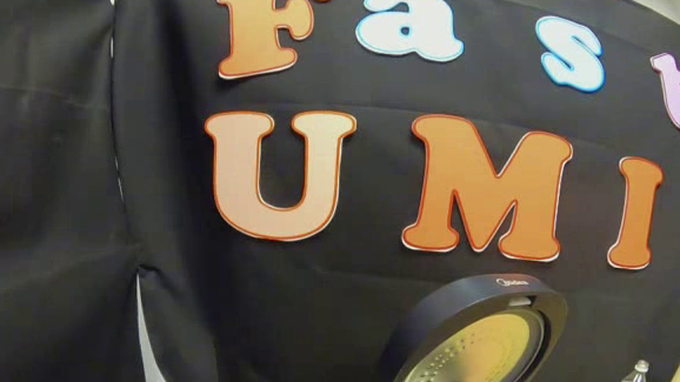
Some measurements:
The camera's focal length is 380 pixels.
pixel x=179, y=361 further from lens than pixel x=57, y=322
yes

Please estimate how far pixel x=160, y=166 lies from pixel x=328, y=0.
approx 0.615 meters

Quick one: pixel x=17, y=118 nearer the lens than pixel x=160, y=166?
yes

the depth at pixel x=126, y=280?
Pixel x=126, y=280 sits about 0.793 meters away.

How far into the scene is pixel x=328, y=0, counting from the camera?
The depth is 0.796 meters.

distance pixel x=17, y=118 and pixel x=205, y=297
Looks like 0.696 meters.

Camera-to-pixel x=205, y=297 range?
0.911 meters or so.

